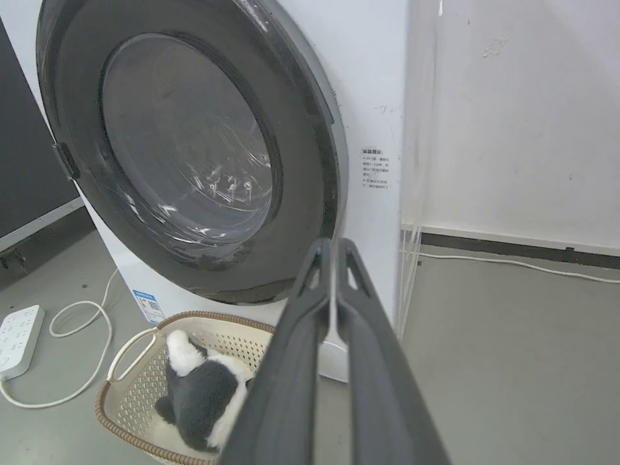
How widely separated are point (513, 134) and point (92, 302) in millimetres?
1233

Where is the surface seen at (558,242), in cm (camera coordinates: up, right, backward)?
(-2.7, 67.7, -82.4)

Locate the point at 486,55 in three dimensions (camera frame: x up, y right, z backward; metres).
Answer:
(0.397, 0.394, -0.680)

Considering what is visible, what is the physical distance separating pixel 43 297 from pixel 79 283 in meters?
0.103

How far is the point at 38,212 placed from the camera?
3.605 feet

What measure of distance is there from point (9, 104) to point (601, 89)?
1585 millimetres

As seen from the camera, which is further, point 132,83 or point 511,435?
point 511,435

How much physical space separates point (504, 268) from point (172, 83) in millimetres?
905

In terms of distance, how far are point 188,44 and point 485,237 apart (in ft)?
2.874

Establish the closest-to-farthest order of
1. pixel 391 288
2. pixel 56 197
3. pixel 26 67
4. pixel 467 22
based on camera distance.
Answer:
pixel 391 288
pixel 26 67
pixel 467 22
pixel 56 197

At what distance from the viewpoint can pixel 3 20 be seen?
1.527 feet

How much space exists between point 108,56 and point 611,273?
3.857 ft

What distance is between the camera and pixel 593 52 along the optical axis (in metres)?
0.601

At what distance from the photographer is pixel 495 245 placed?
0.905 metres

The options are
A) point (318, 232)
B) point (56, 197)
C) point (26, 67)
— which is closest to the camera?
point (318, 232)

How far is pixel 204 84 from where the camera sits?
414 mm

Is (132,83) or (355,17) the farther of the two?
(132,83)

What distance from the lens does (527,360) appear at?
63.1 centimetres

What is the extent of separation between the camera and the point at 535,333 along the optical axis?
2.238 ft

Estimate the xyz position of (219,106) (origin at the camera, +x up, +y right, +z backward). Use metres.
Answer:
(0.170, -0.122, -0.432)

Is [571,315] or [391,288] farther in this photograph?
[571,315]

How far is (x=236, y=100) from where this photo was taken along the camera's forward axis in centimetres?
40.7

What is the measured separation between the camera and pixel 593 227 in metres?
0.773
